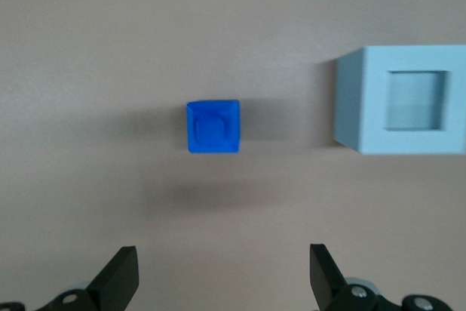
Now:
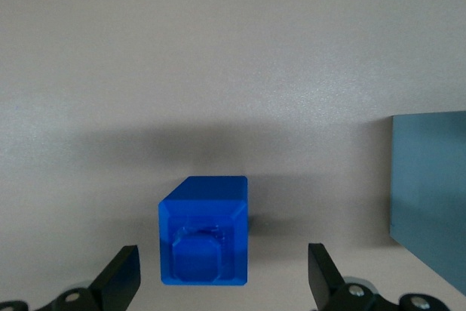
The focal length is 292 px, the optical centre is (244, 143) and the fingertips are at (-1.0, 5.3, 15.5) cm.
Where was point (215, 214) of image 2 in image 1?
[220, 108]
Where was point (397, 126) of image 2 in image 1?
[338, 64]
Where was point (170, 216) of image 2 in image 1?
[194, 111]
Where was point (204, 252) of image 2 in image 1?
[215, 126]
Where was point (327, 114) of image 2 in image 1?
[293, 57]
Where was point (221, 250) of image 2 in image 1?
[224, 126]
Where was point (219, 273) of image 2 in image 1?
[223, 140]
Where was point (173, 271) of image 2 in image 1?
[196, 140]
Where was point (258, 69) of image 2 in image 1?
[246, 26]
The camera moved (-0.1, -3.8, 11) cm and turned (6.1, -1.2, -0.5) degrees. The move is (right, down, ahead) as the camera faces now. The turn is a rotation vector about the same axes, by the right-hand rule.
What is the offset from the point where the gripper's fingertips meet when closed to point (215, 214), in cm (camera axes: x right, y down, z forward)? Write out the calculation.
In image 1: (220, 108)
Lens distortion: small
Without the rotation = (220, 108) rotated by (-6.1, 1.2, 0.5) degrees = (226, 139)
Shift in y = 139 - 214 = -75 px
Pixels from centre = 139 - 143 = -4 px
Depth = (focal length * move down - pixels from centre * move ahead) / shift = (292 * (-3.8) - (-4) * 11) / (-75) = (-1109.6 - (-44)) / (-75) = -1065.6 / (-75) = 14.2 cm
Right of the camera = (x - centre x) * depth / focal length = (215 - 244) * 14.2 / 292 = -1.4 cm
Down from the camera = (y - centre y) * depth / focal length = (214 - 143) * 14.2 / 292 = 3.5 cm
Offset = (right, down, depth) - fingertips = (-1.4, 3.5, 14.2) - (-1.0, 5.3, 15.5) = (-0.4, -1.8, -1.3) cm
Between the fingers? no
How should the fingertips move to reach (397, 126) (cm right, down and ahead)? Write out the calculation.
In image 1: (338, 64)
Lens distortion: small
Without the rotation = (338, 64) rotated by (-6.1, 1.2, 0.5) degrees = (343, 97)
Shift in x = 343 - 397 = -54 px
Pixels from centre = 343 - 244 = 99 px
Depth = (focal length * move right - pixels from centre * move ahead) / shift = (292 * (-0.1) - 99 * 11) / (-54) = (-29.2 - 1089) / (-54) = -1118.2 / (-54) = 20.7 cm
Right of the camera = (x - centre x) * depth / focal length = (397 - 244) * 20.7 / 292 = 10.8 cm
Down from the camera = (y - centre y) * depth / focal length = (126 - 143) * 20.7 / 292 = -1.2 cm
Offset = (right, down, depth) - fingertips = (10.8, -1.2, 20.7) - (-1.0, 5.3, 15.5) = (11.8, -6.5, 5.2) cm
Between the fingers? no
